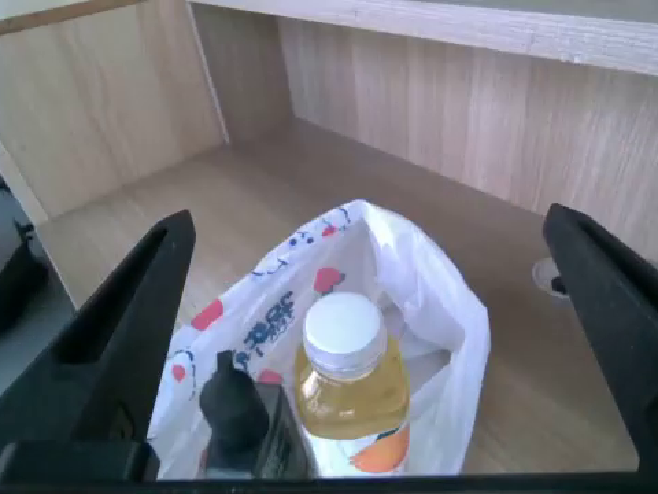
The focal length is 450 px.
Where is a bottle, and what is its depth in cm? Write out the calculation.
Location: (352, 379)
Edge pixels: (296, 384), (407, 384)
Apparent span = 407 - 296 = 111 px
Real span ≈ 5.3 cm
Distance from the camera = focal length × real span / apparent span = 450 × 5.3 / 111 = 21.5 cm
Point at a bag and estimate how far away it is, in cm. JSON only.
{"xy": [358, 251], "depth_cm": 39.1}
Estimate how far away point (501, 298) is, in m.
0.44
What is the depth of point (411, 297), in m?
0.40
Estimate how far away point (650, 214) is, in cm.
44.3
